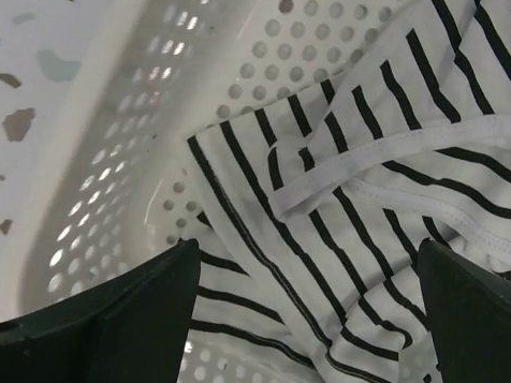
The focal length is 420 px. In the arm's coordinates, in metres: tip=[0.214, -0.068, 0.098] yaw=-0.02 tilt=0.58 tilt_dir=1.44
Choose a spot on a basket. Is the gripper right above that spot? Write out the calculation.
Basket: at (120, 205)
Spot straight below the gripper: (300, 197)
Error right in the picture ≈ -0.088 m
Error up in the picture ≈ -0.001 m
Picture right, in the arm's axes = (cos(yaw), sin(yaw)) = (cos(-0.02), sin(-0.02)) = (1.000, -0.020)
Picture up, in the arm's axes = (-sin(yaw), cos(yaw)) = (0.020, 1.000)
Move = error right × picture right + error up × picture up = -0.088 × (1.000, -0.020) + (-0.001) × (0.020, 1.000) = (-0.088, 0.001) m
Goal = tip + move = (0.214, -0.068) + (-0.088, 0.001) = (0.126, -0.067) m
Distance to move = √((-0.088)² + 0.001²) = 0.088 m
Lined up (within 0.02 m)? 0.088 ≥ 0.02, so no
